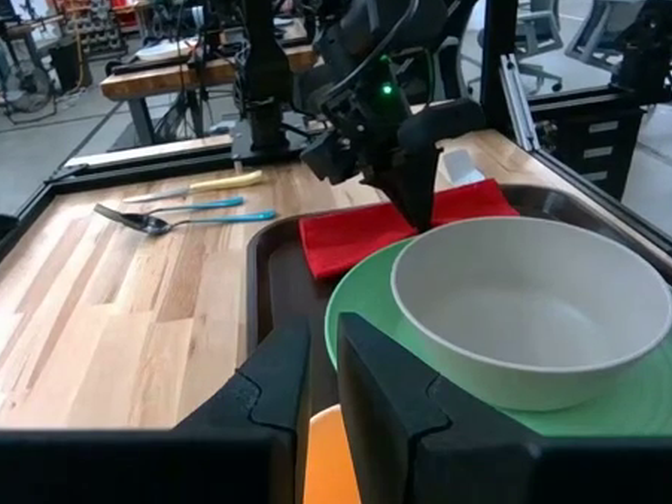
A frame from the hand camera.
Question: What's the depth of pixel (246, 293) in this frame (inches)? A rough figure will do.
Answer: ~19in.

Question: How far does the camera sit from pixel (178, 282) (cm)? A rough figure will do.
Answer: ~51cm.

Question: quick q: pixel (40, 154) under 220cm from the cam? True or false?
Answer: False.

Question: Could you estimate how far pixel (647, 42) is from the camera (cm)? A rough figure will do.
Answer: ~77cm.

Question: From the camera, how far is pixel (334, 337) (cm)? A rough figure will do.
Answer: ~37cm.

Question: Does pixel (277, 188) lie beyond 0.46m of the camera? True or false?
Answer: True.

